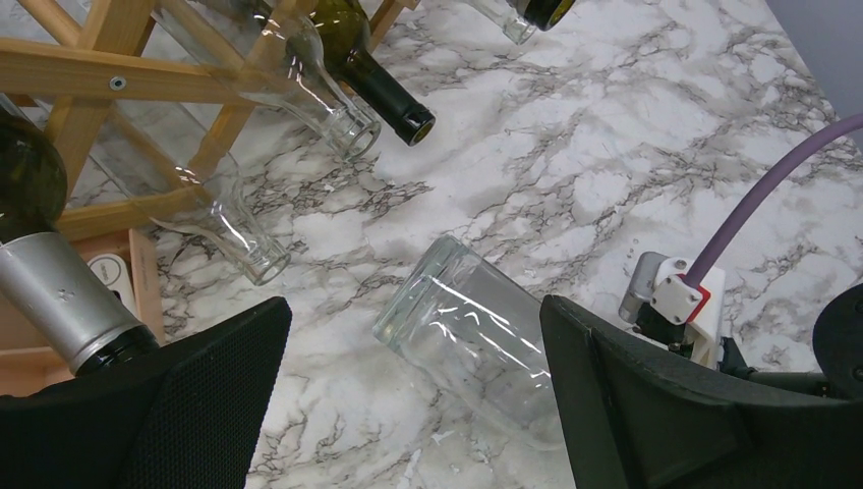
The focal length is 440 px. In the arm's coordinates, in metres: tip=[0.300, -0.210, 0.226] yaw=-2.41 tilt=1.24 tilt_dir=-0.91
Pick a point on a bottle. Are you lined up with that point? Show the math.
Bottle: at (97, 336)
Spot straight below the gripper: (366, 367)
Error right in the picture ~ -0.116 m
Error up in the picture ~ -0.006 m (measured parallel to the ground, though from here the point appears above the landing spot)
Picture right, in the arm's axes = (cos(yaw), sin(yaw)) = (cos(-2.41), sin(-2.41)) = (-0.744, -0.668)
Picture up, in the arm's axes = (-sin(yaw), cos(yaw)) = (0.668, -0.744)
Move = error right * picture right + error up * picture up = -0.116 * (-0.744, -0.668) + (-0.006) * (0.668, -0.744) = (0.082, 0.082) m
Goal = tip + move = (0.300, -0.210) + (0.082, 0.082) = (0.382, -0.128) m
Length of the move = sqrt(0.082**2 + 0.082**2) = 0.116 m
Lined up (within 0.02 m)? 0.116 >= 0.02, so no
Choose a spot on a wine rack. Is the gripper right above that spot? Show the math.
Wine rack: at (91, 71)
Spot straight below the gripper: (366, 367)
Error right in the picture ~ -0.140 m
Error up in the picture ~ 0.107 m
Picture right, in the arm's axes = (cos(yaw), sin(yaw)) = (cos(-2.41), sin(-2.41)) = (-0.744, -0.668)
Picture up, in the arm's axes = (-sin(yaw), cos(yaw)) = (0.668, -0.744)
Move = error right * picture right + error up * picture up = -0.140 * (-0.744, -0.668) + 0.107 * (0.668, -0.744) = (0.176, 0.014) m
Goal = tip + move = (0.300, -0.210) + (0.176, 0.014) = (0.476, -0.196) m
Length of the move = sqrt(0.176**2 + 0.014**2) = 0.177 m
Lined up (within 0.02 m)? 0.177 >= 0.02, so no
